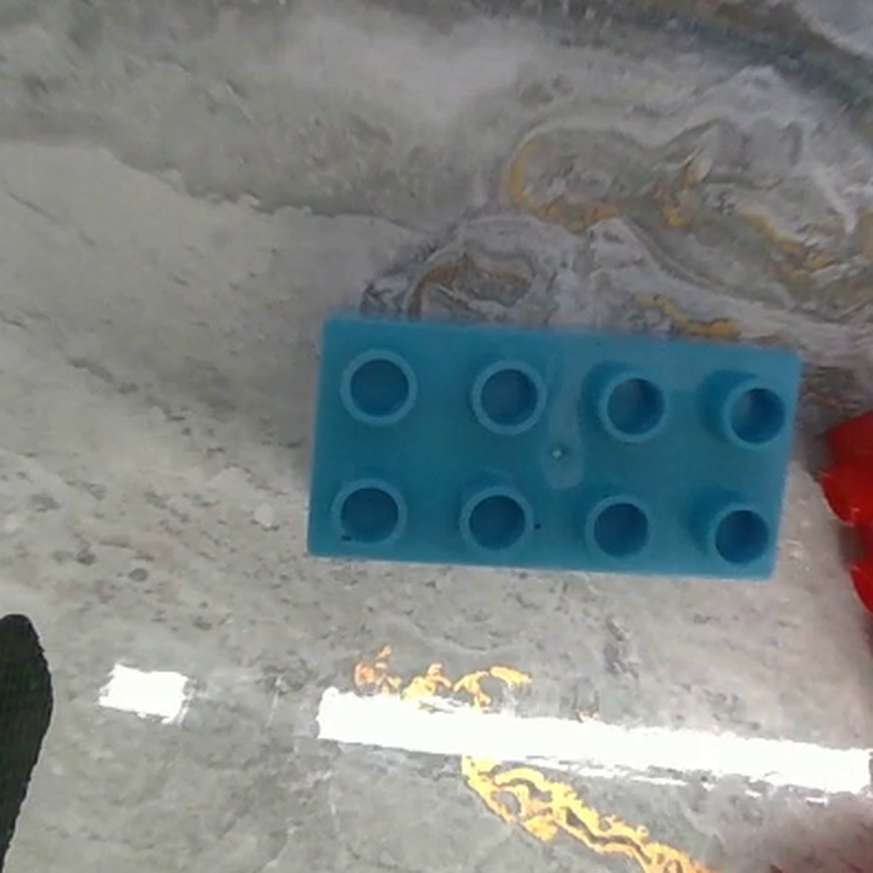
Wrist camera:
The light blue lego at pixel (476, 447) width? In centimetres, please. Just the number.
3.1

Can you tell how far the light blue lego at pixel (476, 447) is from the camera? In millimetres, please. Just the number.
112

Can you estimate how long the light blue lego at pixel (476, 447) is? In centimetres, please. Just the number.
6.3

